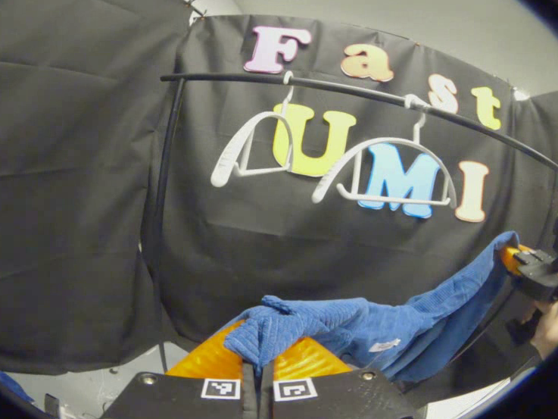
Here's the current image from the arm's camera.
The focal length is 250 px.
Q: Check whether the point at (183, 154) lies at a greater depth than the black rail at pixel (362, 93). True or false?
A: True.
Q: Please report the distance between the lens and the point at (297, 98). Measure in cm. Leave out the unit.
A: 91.2
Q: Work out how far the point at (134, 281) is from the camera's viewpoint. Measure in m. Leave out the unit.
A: 0.949
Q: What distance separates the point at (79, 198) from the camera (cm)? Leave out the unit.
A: 66.0
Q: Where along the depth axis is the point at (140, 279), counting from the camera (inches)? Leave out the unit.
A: 38.8
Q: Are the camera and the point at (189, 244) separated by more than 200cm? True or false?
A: False.
